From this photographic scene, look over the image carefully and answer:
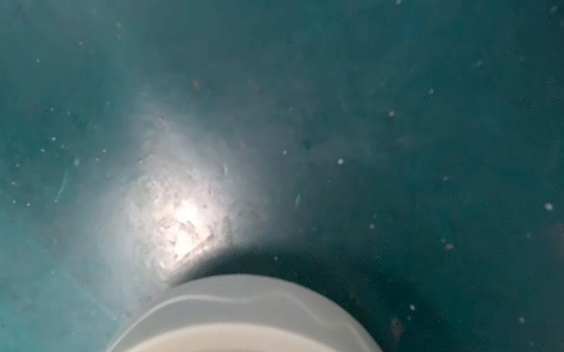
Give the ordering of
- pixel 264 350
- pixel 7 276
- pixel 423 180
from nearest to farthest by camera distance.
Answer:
pixel 264 350, pixel 423 180, pixel 7 276

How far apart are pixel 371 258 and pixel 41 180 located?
0.10m

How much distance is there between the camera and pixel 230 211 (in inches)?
4.00

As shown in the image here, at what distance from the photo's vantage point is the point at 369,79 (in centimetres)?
9.3

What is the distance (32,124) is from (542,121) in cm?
12.7

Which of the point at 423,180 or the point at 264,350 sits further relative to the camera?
the point at 423,180

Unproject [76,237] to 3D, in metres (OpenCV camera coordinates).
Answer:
(-0.062, 0.017, 0.110)

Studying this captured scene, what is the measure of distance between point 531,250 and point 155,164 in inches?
3.55

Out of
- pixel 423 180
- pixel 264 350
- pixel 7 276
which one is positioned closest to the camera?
pixel 264 350

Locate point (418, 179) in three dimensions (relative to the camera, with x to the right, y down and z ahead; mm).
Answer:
(30, 1, 94)

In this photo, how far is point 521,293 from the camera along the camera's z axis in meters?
0.09

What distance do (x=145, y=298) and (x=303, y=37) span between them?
0.256 feet

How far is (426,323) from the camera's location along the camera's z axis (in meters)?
0.10

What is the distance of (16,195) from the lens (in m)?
0.11

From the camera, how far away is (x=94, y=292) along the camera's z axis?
11.1 cm

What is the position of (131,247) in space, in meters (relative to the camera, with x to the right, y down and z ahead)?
(-0.043, 0.019, 0.107)

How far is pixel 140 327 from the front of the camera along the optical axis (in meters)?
0.08

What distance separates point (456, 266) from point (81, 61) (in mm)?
106

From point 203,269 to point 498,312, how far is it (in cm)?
7.0

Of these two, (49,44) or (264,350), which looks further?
(49,44)

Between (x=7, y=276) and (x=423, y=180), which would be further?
(x=7, y=276)

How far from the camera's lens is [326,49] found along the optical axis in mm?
94

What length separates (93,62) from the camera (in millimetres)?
103
